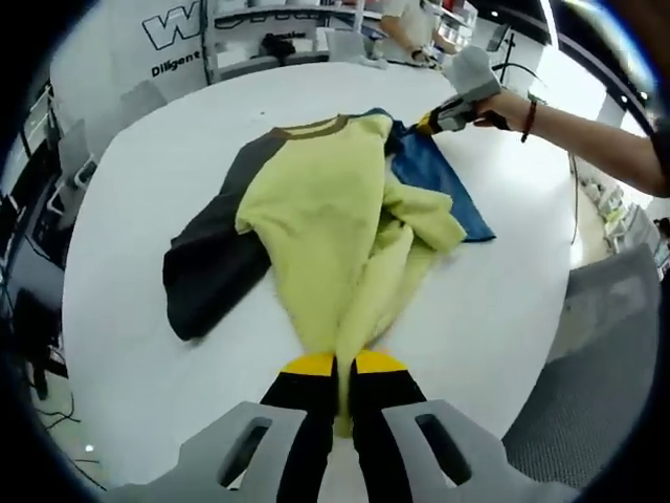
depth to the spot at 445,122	0.262m
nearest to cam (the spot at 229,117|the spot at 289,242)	the spot at 289,242
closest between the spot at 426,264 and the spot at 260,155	the spot at 426,264
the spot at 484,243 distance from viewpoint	0.212m
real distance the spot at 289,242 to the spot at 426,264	0.120m
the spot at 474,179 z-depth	0.281m
